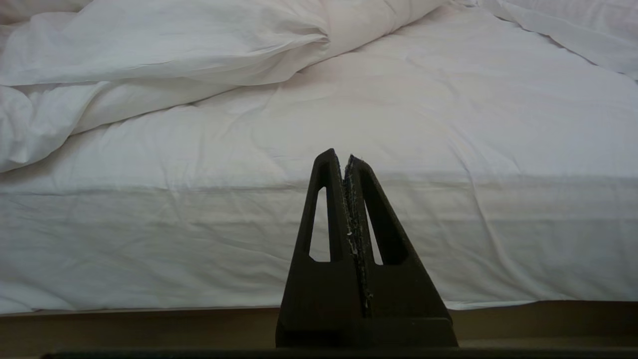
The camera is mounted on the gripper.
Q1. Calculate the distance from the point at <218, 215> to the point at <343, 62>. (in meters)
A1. 0.397 metres

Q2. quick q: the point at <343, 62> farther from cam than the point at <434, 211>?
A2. Yes

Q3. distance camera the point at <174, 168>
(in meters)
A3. 0.390 metres

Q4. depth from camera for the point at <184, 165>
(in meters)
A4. 0.392 metres

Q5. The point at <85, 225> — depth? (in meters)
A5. 0.409 metres

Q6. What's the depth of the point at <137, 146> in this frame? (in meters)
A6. 0.407 metres

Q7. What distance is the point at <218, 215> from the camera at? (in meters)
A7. 0.395 metres

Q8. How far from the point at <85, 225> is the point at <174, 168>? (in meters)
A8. 0.143 metres

